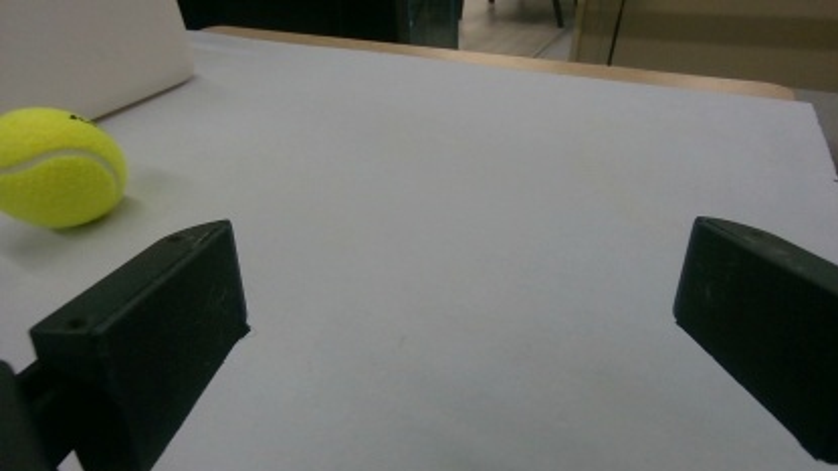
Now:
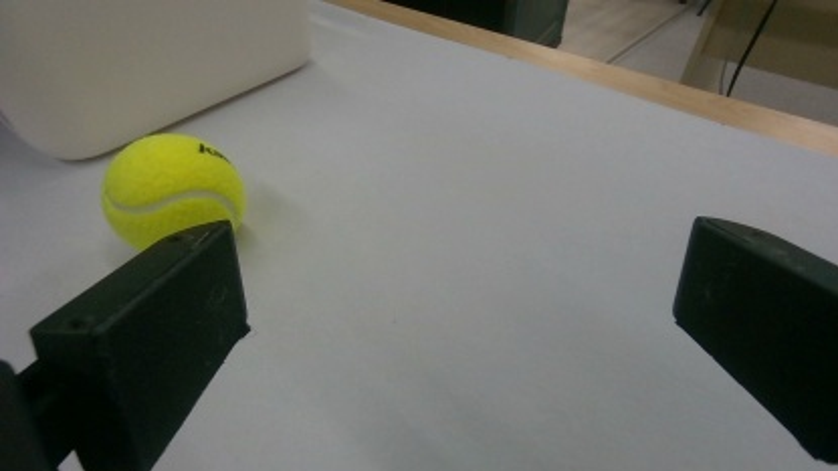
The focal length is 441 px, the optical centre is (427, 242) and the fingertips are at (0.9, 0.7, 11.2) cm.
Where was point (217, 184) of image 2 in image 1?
[91, 145]
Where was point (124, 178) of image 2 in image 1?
out of view
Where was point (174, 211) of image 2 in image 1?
[48, 167]
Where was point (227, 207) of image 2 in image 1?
[104, 166]
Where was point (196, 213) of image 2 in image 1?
[71, 169]
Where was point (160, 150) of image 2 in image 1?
[28, 116]
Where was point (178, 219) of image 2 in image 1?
[53, 175]
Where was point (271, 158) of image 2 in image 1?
[158, 149]
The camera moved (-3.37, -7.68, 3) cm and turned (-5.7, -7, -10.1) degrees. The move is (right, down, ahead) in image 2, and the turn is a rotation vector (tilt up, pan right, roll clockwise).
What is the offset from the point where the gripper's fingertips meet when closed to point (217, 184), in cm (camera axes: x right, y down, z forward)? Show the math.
In image 1: (91, 145)
Lens distortion: small
Corrected for the turn = (91, 145) rotated by (5.7, 7, 10.1) degrees = (184, 57)
Parallax in y = 57 − 184 = -127 px
Pixels from centre = 57 − 242 = -185 px
Depth = (focal length × move down − pixels from centre × move ahead) / parallax = (441 × (-7.68) − (-185) × 3) / (-127) = (-3386.88 − (-555)) / (-127) = -2831.88 / (-127) = 22.3 cm
Right of the camera = (x − centre x) × depth / focal length = (217 − 427) × 22.3 / 441 = -10.6 cm
Down from the camera = (y − centre y) × depth / focal length = (184 − 242) × 22.3 / 441 = -2.9 cm
Offset = (right, down, depth) − fingertips = (-10.6, -2.9, 22.3) − (0.9, 0.7, 11.2) = (-11.5, -3.6, 11.1) cm
Would the fingertips close on that exact spot? no
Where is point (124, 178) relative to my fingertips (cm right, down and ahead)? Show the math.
In image 1: out of view, so can't triangulate
Depth ≈ 20.3 cm
Right of the camera ≈ -14.1 cm
Down from the camera ≈ -2.9 cm
Offset = (right, down, depth) − fingertips = (-14.1, -2.9, 20.3) − (0.9, 0.7, 11.2) = (-15.0, -3.6, 9.1) cm
Would the fingertips close on that exact spot? no
